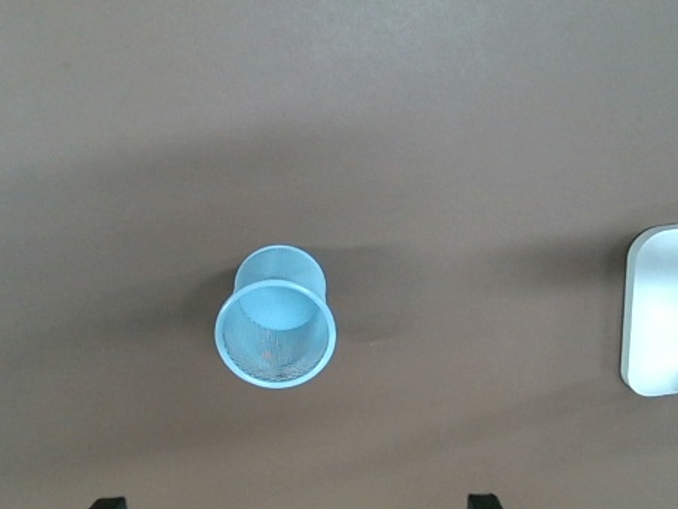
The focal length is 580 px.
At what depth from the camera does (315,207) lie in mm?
503

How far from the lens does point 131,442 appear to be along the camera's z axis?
0.559 metres

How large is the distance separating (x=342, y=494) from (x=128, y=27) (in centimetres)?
47.8

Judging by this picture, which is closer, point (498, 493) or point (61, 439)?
point (61, 439)

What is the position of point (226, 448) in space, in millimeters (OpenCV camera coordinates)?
(-113, 195, 566)

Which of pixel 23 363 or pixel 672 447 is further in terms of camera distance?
pixel 672 447

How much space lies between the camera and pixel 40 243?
1.636 feet

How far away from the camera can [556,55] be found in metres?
0.477

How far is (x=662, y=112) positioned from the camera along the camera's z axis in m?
0.494

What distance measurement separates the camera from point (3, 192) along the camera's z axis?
19.12 inches

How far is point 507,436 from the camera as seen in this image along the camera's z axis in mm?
577

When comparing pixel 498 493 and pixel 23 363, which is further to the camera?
pixel 498 493

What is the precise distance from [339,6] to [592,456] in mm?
501

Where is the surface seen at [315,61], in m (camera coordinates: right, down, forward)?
(-0.019, -0.153, 0.470)

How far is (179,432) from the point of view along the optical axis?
558 mm

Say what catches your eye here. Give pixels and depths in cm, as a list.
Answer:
- blue cup (275,322): 52.2 cm

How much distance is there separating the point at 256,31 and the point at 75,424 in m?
0.402

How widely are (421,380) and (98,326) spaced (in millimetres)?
308
